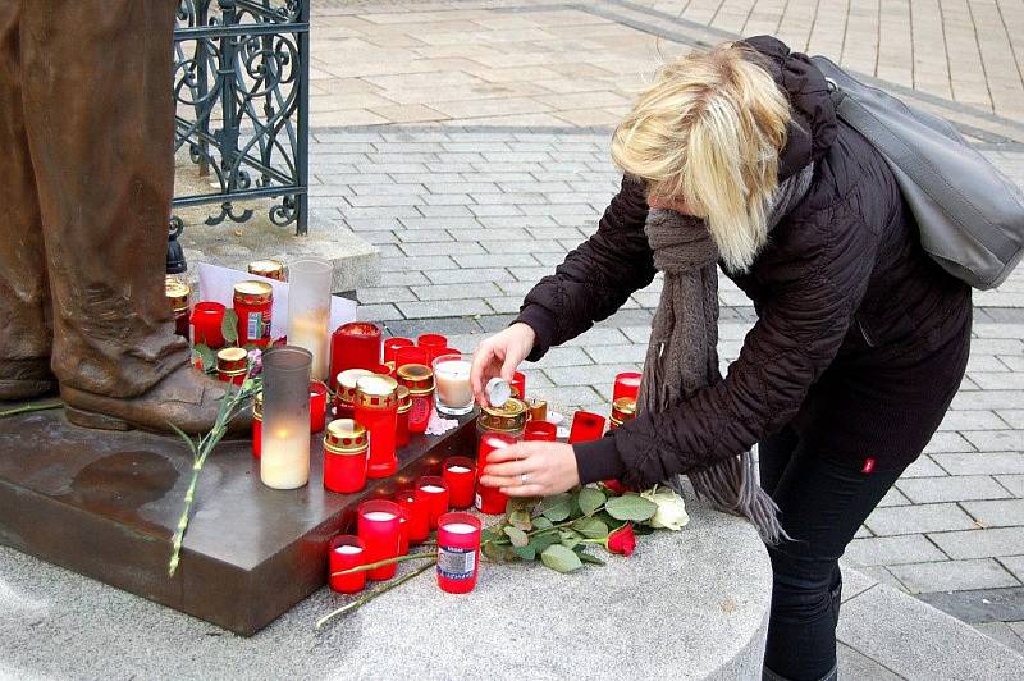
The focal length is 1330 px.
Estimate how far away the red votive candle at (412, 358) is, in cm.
291.6
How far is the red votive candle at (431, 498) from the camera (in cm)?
254.5
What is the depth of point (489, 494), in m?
2.63
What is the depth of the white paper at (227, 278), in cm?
308.2
